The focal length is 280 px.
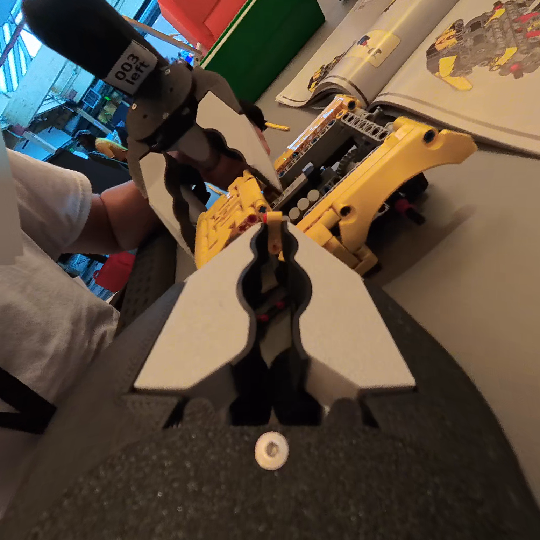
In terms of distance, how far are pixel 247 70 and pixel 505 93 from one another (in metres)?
0.462

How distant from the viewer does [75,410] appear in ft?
0.205

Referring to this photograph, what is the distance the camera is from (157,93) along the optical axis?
8.95 inches

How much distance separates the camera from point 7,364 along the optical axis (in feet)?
0.821

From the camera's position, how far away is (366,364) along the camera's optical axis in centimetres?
6.9

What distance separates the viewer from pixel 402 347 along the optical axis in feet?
0.239

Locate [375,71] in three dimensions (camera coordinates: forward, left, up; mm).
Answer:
(216, -86, 162)

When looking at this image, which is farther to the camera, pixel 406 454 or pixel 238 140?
pixel 238 140

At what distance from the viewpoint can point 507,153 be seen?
0.450ft

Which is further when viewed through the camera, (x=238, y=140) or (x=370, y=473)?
(x=238, y=140)

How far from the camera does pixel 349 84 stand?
0.221 metres

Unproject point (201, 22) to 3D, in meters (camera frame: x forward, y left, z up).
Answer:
(0.850, 0.213, 0.782)

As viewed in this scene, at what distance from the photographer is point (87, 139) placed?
12.288ft

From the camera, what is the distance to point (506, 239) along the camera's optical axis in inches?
4.73

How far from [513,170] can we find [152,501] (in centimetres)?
18.2

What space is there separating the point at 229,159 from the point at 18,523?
0.830 feet

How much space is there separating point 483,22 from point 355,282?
202 mm

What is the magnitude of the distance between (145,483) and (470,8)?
291 millimetres

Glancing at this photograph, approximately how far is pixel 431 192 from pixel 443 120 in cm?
4.6

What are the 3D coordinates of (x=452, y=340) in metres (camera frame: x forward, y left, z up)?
(0.118, -0.077, -0.029)

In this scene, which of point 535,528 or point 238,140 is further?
point 238,140
